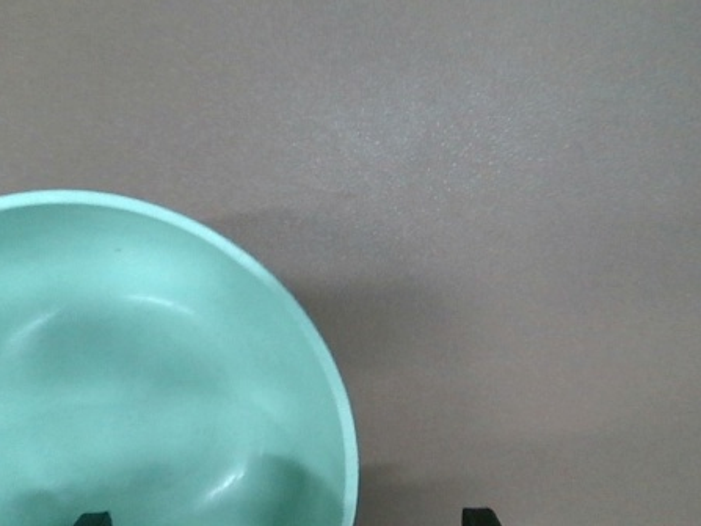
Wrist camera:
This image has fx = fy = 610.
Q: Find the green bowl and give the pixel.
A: x=58, y=394
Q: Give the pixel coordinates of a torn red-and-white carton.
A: torn red-and-white carton not found
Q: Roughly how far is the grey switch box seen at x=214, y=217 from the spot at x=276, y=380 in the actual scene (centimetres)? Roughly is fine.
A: no grey switch box visible
